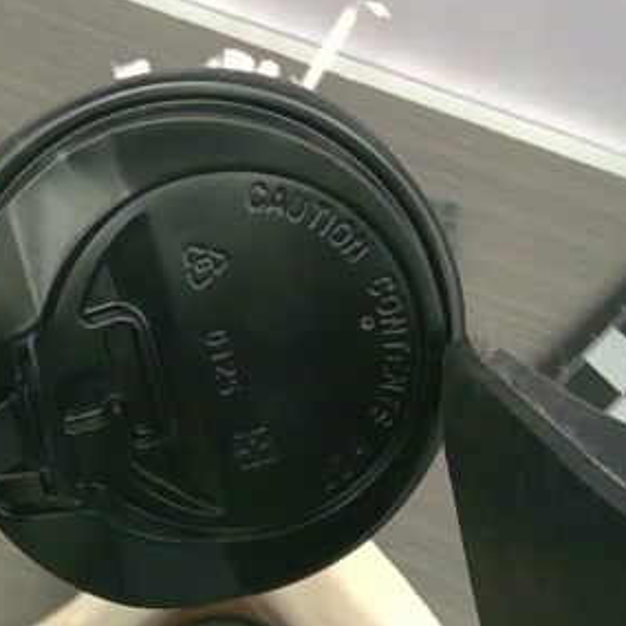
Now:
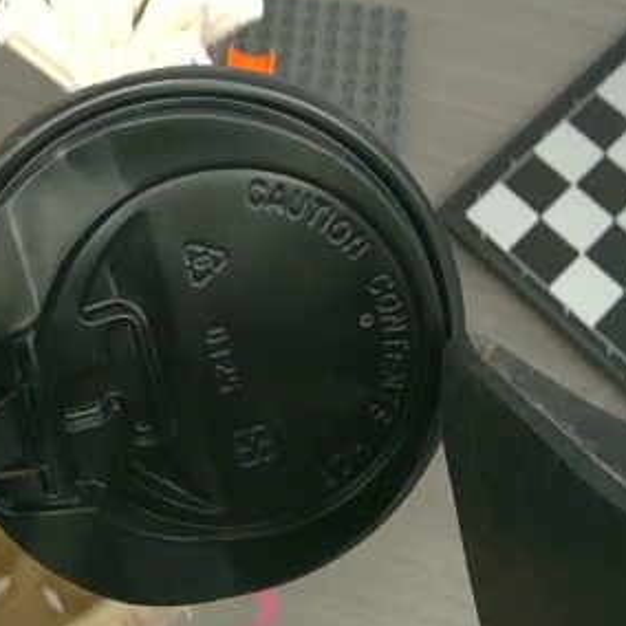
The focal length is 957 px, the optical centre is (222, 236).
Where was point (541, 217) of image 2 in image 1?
hidden
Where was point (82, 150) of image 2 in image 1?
moved
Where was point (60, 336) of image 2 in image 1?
moved
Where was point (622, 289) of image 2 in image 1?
out of view
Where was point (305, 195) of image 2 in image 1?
moved
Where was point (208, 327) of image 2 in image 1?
moved
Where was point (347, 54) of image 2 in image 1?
hidden
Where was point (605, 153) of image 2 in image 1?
out of view
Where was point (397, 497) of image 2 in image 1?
on the gripper
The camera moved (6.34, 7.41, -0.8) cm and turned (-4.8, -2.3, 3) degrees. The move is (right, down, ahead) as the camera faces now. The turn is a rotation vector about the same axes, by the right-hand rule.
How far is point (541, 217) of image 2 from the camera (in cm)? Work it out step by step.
Match in image 1: hidden, so can't triangulate
Depth ≈ 63.2 cm
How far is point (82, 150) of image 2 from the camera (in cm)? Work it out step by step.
Match in image 1: it moved, so can't triangulate
Depth ≈ 14.2 cm
